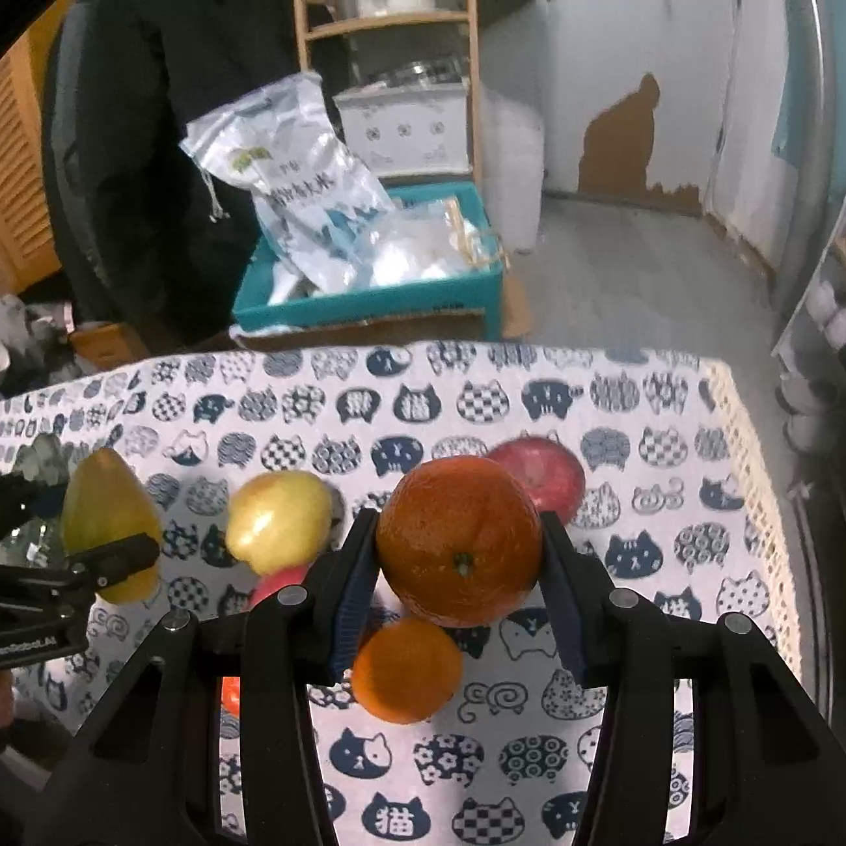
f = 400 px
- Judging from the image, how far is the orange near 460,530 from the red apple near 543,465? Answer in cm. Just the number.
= 15.0
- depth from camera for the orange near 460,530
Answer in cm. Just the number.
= 9.2
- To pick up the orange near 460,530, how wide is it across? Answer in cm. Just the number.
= 4.4
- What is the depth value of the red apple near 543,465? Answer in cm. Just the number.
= 23.3
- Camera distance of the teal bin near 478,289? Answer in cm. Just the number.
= 46.3
